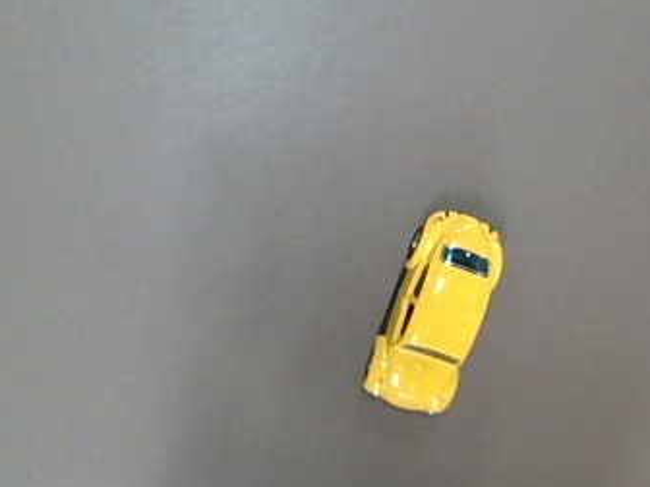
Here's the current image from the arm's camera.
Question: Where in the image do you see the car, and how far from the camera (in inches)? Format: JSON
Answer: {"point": [438, 310], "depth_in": 15}

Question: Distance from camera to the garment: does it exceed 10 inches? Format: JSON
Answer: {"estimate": null}

